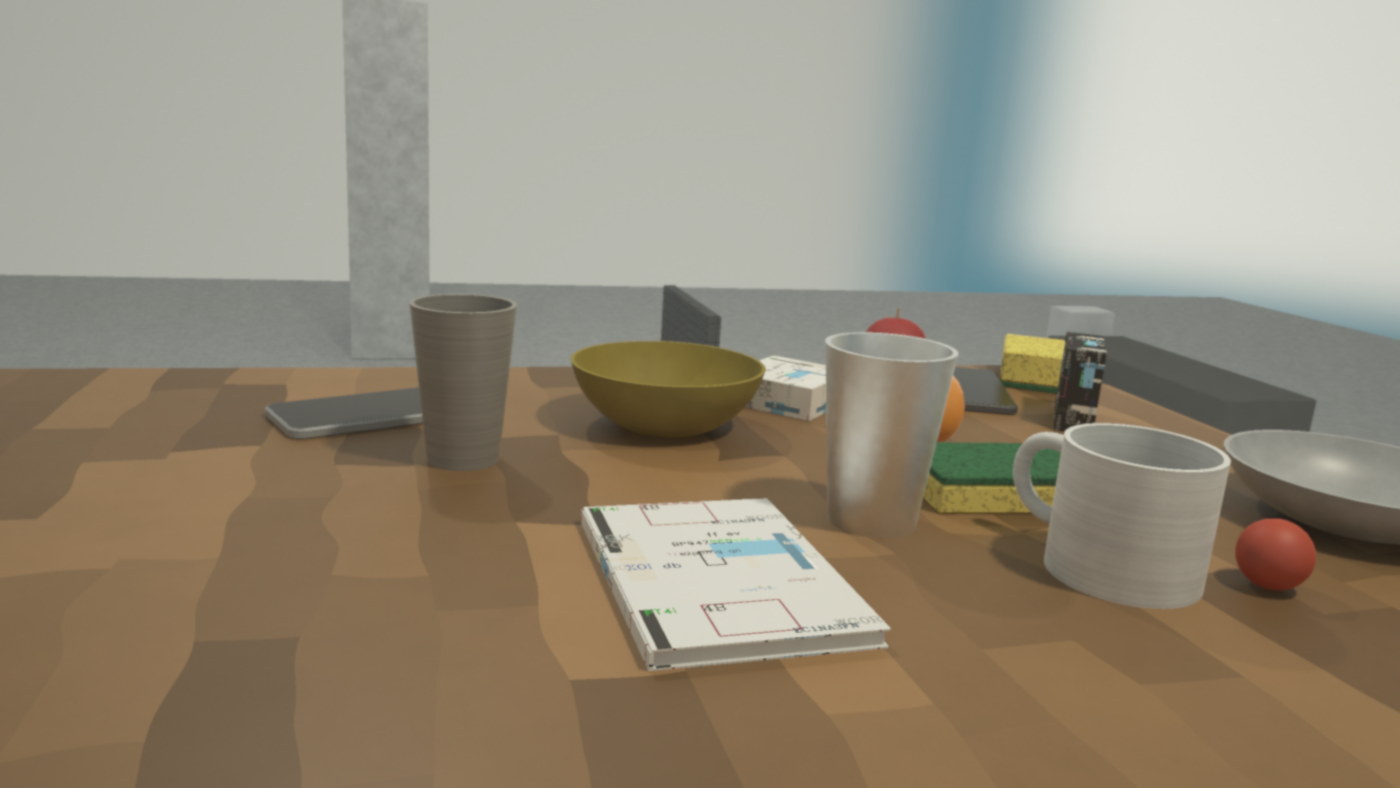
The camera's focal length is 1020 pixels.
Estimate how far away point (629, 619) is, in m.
0.484
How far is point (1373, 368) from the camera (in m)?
4.523
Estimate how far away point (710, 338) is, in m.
2.831
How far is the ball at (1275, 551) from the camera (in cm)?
55.4
